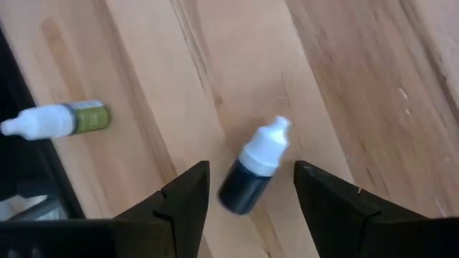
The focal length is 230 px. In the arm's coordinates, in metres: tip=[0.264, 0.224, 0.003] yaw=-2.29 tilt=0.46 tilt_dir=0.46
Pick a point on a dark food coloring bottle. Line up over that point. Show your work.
Dark food coloring bottle: at (252, 170)
Where the gripper would land: (254, 168)
Error right in the picture ≈ 0.002 m
Error up in the picture ≈ 0.001 m
Picture right, in the arm's axes = (cos(yaw), sin(yaw)) = (cos(-2.29), sin(-2.29)) = (-0.659, -0.752)
Picture up, in the arm's axes = (-sin(yaw), cos(yaw)) = (0.752, -0.659)
Move = error right * picture right + error up * picture up = 0.002 * (-0.659, -0.752) + 0.001 * (0.752, -0.659) = (-0.001, -0.002) m
Target = tip + move = (0.264, 0.224) + (-0.001, -0.002) = (0.263, 0.222) m
Distance to move = sqrt((-0.001)^2 + (-0.002)^2) = 0.002 m
Already lined up (within 0.02 m)? 0.002 < 0.02, so yes
